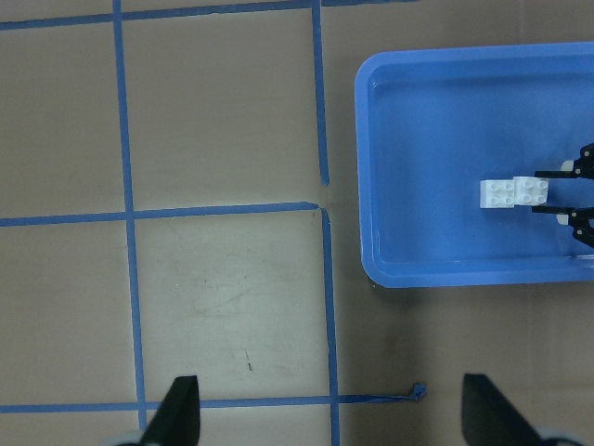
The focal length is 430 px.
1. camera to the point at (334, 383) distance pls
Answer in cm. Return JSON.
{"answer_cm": 53.1}
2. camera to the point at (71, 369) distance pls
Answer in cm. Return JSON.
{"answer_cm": 54.4}
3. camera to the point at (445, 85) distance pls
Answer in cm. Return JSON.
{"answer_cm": 51.1}
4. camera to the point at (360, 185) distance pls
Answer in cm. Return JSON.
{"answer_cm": 48.9}
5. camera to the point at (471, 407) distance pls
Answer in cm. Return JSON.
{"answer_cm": 13.7}
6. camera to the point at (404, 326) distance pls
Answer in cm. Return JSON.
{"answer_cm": 52.6}
